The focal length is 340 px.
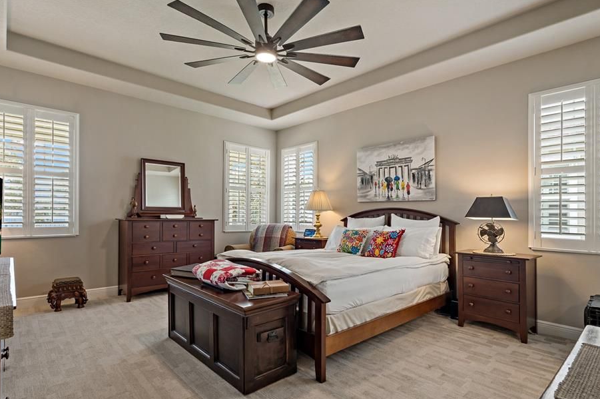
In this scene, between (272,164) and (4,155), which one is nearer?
(4,155)

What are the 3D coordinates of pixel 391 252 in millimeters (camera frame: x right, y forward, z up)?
(1034, 3739, -598)

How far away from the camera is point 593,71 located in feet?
10.4

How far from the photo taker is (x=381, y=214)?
489 cm

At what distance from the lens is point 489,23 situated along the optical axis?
10.9ft

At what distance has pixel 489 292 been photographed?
331 cm

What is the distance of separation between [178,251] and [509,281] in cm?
420

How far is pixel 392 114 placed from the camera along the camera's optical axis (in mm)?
4937

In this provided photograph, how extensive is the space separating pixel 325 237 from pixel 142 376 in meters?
3.58

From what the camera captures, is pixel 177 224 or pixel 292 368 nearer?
pixel 292 368

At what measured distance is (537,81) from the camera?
353 cm

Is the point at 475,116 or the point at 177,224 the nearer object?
the point at 475,116

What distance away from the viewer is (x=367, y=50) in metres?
3.94

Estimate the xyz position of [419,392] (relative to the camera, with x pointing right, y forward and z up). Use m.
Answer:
(0.81, 2.22, -1.29)

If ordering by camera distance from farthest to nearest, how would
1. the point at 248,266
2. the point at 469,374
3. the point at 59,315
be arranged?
the point at 59,315, the point at 248,266, the point at 469,374

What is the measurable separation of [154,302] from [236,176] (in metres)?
2.62

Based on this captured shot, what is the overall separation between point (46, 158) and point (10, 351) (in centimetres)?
246

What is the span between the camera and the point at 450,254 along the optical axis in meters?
4.09

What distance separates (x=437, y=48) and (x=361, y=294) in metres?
2.91

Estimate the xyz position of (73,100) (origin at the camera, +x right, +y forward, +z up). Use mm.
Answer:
(-3035, 4632, 1331)

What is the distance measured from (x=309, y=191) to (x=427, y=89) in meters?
2.65

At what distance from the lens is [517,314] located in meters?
3.11

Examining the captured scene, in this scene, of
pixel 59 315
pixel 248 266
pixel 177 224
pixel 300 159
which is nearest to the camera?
pixel 248 266
